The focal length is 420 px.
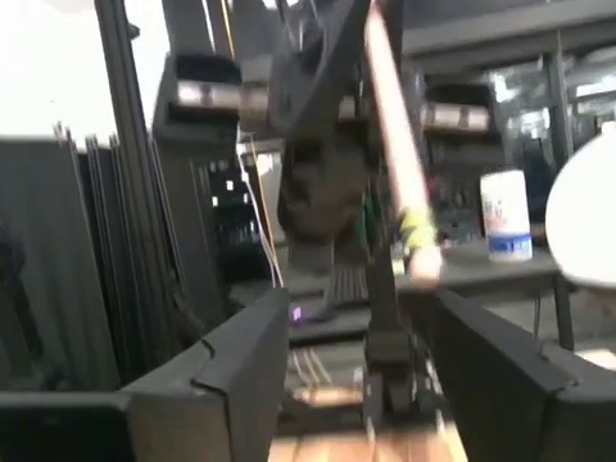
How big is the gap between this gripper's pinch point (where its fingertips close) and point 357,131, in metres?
0.126

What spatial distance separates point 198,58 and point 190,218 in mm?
3457

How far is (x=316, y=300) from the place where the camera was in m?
1.379

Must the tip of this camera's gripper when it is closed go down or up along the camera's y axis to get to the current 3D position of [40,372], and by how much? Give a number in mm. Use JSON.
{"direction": "down", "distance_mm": 234}

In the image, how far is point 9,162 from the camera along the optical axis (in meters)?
2.612

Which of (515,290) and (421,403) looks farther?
(515,290)

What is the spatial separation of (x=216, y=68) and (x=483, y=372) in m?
0.203

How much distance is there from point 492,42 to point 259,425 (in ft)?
13.436

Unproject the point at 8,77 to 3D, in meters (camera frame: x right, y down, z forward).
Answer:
(-2.033, -1.041, 2.885)

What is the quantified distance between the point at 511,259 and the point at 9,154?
2.885m

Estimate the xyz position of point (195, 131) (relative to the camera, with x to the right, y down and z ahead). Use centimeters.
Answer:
(-5.9, -5.2, 22.0)

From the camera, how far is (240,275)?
3.762 m

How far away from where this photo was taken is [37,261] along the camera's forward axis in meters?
2.599

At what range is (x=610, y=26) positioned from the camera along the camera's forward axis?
3302mm

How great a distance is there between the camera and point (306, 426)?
69.7cm

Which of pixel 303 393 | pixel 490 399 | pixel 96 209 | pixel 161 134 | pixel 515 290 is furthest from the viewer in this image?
pixel 96 209

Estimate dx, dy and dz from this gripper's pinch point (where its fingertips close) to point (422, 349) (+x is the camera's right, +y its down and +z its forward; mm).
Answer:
(176, 178, 575)

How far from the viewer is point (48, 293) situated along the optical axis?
2603mm

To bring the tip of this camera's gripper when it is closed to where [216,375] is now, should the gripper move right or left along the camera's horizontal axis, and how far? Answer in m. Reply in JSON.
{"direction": "left", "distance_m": 0.028}

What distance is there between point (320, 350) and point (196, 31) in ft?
10.814

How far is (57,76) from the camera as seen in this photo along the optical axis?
313.1 cm

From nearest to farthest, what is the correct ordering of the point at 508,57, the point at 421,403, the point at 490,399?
the point at 490,399 → the point at 421,403 → the point at 508,57

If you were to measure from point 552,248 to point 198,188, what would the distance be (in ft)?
11.232

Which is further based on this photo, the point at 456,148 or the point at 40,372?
the point at 40,372

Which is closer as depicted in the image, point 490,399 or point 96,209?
point 490,399

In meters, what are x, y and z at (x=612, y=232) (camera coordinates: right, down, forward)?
(0.303, 0.002, 0.401)

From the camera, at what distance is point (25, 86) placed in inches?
116.19
